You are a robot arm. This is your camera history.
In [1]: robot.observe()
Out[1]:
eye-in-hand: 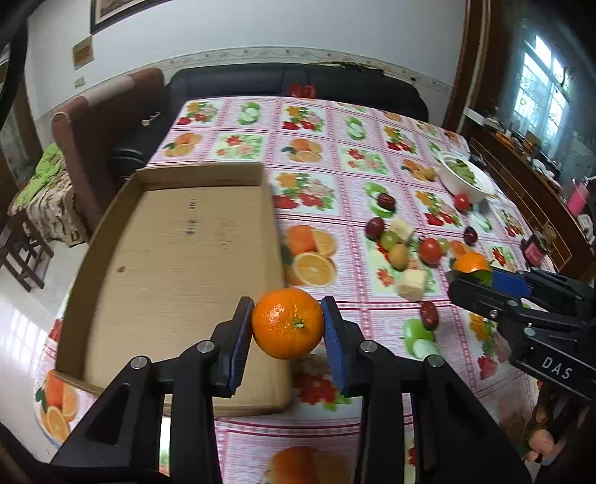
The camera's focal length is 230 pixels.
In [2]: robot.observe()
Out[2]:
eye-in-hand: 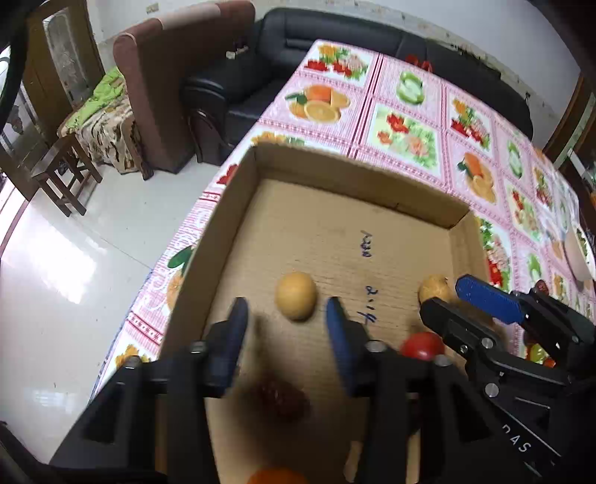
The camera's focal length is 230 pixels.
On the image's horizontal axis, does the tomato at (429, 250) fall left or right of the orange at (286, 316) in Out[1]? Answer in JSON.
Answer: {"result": "right"}
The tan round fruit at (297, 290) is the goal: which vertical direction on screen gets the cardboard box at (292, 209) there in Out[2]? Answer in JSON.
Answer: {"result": "down"}
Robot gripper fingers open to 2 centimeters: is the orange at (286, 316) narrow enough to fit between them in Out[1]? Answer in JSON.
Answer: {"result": false}
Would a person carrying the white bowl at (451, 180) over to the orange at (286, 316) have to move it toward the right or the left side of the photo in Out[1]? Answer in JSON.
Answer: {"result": "left"}
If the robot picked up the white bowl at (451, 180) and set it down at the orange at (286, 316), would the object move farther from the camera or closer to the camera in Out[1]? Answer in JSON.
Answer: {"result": "closer"}
